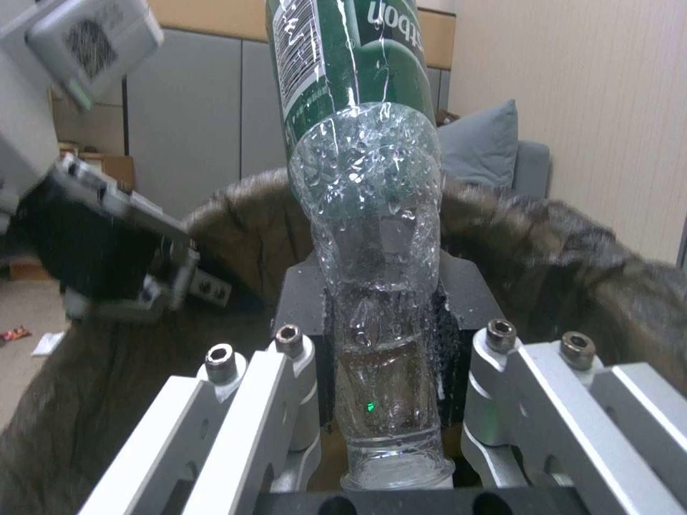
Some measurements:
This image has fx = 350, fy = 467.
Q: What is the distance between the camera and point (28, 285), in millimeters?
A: 1345mm
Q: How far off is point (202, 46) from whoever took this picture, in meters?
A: 1.582m
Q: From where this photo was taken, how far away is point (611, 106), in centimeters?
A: 90.7cm
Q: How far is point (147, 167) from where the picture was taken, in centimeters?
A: 163.0cm
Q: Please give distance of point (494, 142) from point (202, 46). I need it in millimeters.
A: 1303mm
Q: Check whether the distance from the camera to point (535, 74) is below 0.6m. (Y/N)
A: N
